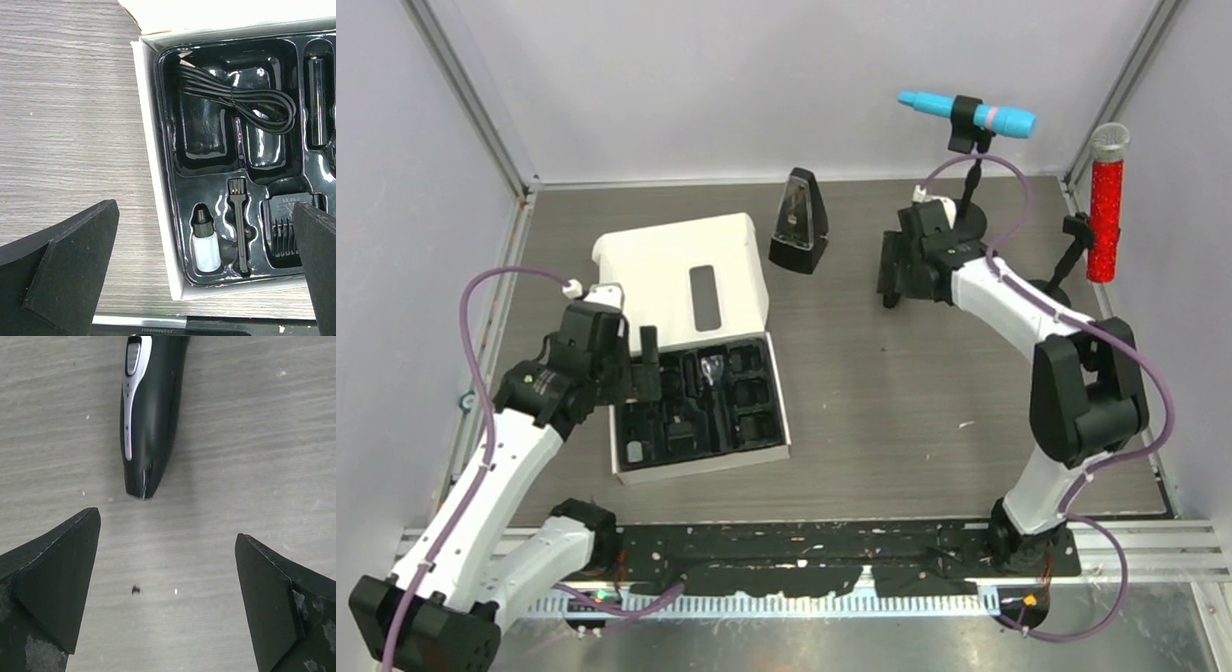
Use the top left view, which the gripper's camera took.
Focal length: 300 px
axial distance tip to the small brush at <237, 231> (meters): 0.036
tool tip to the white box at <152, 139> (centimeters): 9.0
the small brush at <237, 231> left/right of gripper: right
